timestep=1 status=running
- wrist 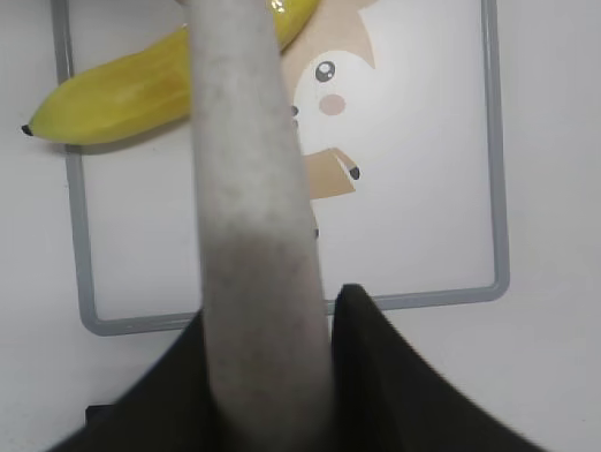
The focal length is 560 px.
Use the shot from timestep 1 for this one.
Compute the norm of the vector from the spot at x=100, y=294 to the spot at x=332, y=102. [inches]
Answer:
6.0 inches
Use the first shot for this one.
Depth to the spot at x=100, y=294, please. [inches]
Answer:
11.3 inches
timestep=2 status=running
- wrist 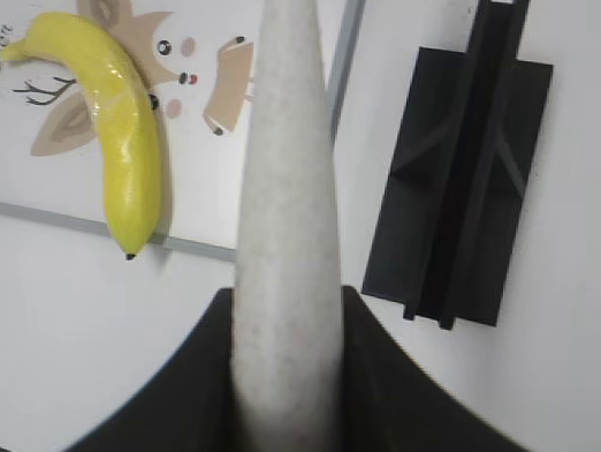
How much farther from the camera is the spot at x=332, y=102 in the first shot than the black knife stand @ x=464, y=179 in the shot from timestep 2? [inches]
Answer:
2.4 inches
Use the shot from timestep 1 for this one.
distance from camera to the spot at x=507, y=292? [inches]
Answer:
11.8 inches
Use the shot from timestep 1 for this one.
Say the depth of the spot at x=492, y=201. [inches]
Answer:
11.5 inches
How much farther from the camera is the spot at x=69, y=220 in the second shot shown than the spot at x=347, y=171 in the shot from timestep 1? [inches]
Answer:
3.9 inches
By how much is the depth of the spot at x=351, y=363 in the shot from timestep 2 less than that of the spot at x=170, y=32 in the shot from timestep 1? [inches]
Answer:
7.3 inches
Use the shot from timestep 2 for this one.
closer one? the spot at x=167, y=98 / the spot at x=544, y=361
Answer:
the spot at x=544, y=361
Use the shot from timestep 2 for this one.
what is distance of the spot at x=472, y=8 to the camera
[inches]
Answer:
13.5 inches
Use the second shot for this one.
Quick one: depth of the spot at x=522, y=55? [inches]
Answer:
13.2 inches
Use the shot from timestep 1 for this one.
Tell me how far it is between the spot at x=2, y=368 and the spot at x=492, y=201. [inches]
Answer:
10.5 inches
